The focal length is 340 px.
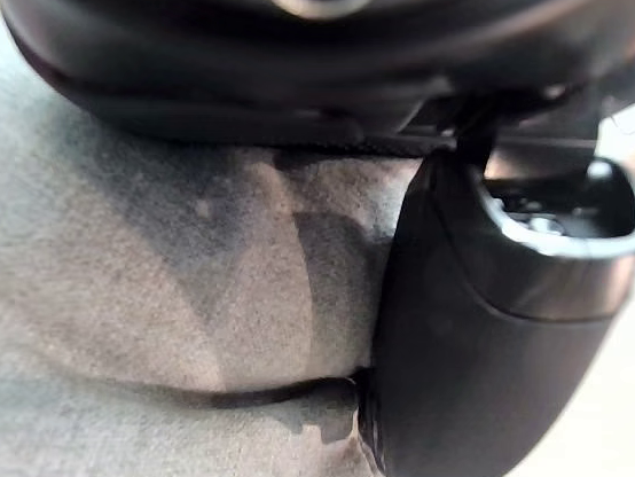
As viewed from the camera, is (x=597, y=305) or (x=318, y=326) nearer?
(x=597, y=305)

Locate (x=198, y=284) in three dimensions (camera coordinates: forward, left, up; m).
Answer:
(0.062, 0.022, -0.009)

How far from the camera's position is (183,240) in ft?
0.204

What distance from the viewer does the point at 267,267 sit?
0.068m

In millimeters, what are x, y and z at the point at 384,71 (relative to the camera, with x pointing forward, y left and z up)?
(46, -9, 22)

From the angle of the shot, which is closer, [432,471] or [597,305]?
[597,305]

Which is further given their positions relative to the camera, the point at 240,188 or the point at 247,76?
the point at 240,188

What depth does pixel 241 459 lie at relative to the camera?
0.237ft

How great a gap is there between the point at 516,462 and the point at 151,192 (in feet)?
0.289

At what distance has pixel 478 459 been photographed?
67 mm

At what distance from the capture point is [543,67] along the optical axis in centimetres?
4.6

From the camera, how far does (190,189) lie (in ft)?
0.210

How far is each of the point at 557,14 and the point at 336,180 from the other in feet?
0.151

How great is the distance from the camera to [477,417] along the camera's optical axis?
0.202 feet

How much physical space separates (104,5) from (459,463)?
9.6 centimetres

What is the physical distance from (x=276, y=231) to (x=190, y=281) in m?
0.019

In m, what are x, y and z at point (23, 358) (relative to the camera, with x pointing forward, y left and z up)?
(0.052, 0.045, -0.018)

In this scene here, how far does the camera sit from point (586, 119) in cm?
5.1

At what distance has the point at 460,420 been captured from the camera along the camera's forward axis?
0.063m

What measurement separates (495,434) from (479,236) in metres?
0.040

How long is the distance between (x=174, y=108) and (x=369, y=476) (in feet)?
0.323
